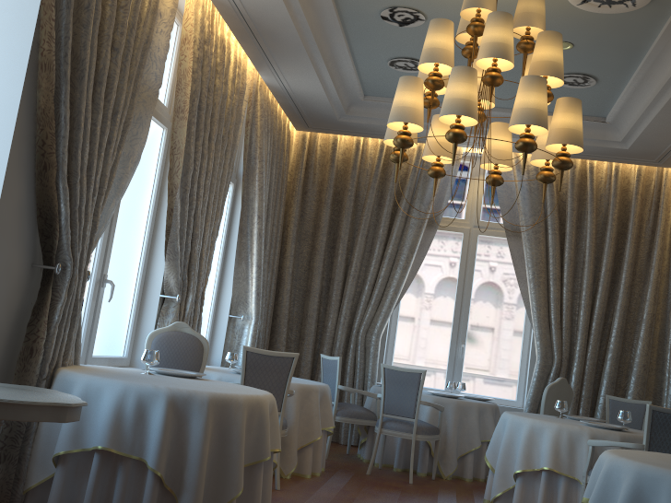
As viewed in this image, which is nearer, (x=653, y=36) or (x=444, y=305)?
(x=653, y=36)

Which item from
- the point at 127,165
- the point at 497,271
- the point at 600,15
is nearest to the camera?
the point at 127,165

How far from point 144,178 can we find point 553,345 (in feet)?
18.2

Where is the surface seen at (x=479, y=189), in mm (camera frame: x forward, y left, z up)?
(11186, -1977, 854)

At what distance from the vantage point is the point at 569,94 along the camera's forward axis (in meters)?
9.03

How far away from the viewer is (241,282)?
9.76m

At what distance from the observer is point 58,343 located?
5.13m

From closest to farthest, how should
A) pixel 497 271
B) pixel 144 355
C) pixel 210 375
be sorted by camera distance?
pixel 144 355 < pixel 210 375 < pixel 497 271

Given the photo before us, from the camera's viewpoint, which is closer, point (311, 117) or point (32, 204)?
point (32, 204)

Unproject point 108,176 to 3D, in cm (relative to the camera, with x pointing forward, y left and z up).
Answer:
(562, 157, 52)

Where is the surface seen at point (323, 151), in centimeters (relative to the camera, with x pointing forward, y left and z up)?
(1131, 16, 139)

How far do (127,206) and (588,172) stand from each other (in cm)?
606

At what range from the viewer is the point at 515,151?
1071 cm

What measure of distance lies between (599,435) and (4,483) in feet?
15.2

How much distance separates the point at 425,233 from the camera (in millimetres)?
10947

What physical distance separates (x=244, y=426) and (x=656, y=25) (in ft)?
16.2

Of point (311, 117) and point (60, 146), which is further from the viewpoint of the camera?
point (311, 117)

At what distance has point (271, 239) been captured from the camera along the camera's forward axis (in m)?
10.3

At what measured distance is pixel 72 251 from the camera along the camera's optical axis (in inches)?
205

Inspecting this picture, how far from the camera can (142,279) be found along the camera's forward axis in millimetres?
7439

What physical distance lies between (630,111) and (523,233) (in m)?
2.16

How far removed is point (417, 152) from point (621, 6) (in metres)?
4.51

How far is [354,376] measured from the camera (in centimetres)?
1064
